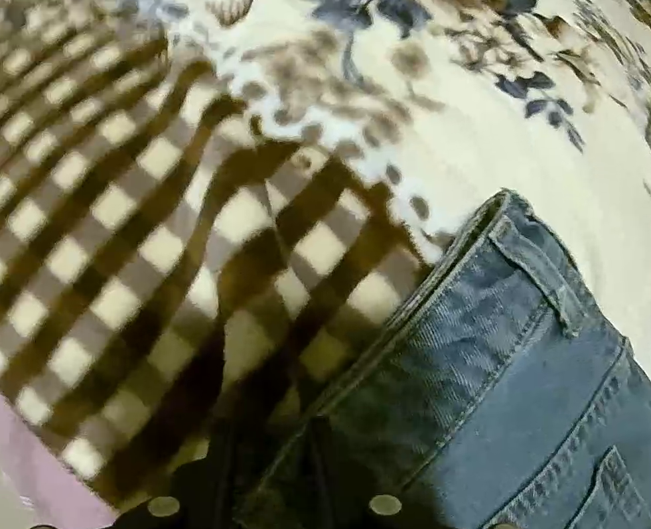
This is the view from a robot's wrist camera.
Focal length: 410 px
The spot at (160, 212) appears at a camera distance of 15.9 cm.
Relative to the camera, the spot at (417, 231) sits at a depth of 16.8 cm.
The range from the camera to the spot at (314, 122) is 18.5 cm.
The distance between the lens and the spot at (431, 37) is 24.3 cm.
